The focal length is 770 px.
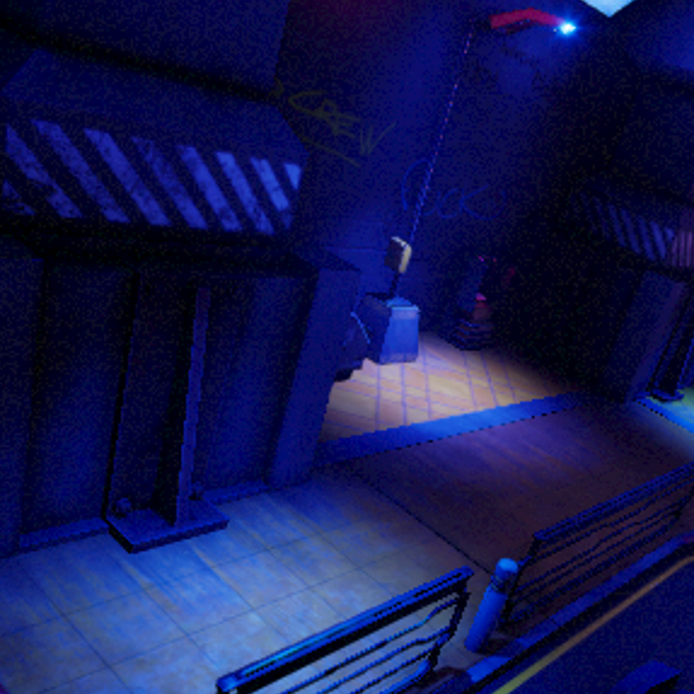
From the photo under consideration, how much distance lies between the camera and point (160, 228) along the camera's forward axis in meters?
7.90

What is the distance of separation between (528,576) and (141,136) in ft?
20.1

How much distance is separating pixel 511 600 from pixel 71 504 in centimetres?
442

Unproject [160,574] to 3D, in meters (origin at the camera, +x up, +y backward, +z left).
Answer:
(-2.21, -7.66, 1.72)

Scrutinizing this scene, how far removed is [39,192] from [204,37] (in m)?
2.01

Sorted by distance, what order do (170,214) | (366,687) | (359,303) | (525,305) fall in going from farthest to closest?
(525,305)
(359,303)
(170,214)
(366,687)

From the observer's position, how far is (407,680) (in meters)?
6.78

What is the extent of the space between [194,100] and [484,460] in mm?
6483

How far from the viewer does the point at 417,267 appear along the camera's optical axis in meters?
15.7

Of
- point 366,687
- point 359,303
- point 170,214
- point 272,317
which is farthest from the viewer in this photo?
point 359,303

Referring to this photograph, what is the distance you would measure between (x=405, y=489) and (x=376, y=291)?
18.9ft

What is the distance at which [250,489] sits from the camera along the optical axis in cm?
927

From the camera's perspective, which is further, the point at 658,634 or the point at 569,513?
the point at 569,513

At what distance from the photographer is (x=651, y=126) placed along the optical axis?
53.1 ft

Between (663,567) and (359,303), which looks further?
(359,303)

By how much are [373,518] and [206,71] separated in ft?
16.5

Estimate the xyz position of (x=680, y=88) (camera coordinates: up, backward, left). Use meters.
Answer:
(5.25, -15.69, -6.88)

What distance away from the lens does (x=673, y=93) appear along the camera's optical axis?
15837 mm

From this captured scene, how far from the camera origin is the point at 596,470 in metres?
12.4

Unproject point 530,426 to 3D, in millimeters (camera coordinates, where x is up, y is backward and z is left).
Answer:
(-1439, -13388, -3298)

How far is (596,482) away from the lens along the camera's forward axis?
1191cm

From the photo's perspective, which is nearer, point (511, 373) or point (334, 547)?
point (334, 547)

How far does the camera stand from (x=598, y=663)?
7949 mm
